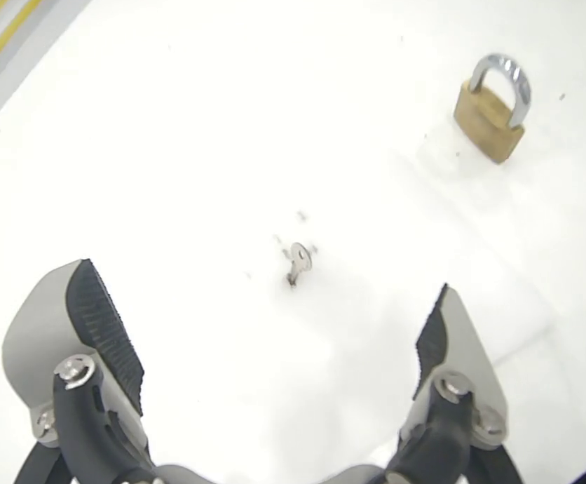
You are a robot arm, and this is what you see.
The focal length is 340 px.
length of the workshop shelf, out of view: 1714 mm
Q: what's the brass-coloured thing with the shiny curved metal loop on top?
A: a padlock
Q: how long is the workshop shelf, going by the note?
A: the note says the workshop shelf is 1714 mm long.
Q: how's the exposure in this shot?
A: it's very bright, with the white surface looking washed out.
Q: Compute the depth of the key at <297, 258> in camera coordinates. (Unit: cm) Number only.
A: 23.2
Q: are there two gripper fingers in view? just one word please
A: yes
